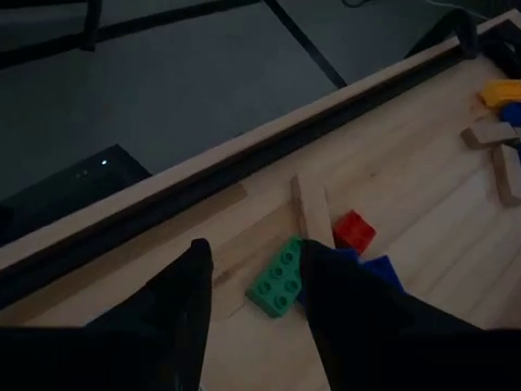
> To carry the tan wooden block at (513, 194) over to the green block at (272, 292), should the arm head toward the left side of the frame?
yes
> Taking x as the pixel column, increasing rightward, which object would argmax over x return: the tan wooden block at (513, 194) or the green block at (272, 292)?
the tan wooden block
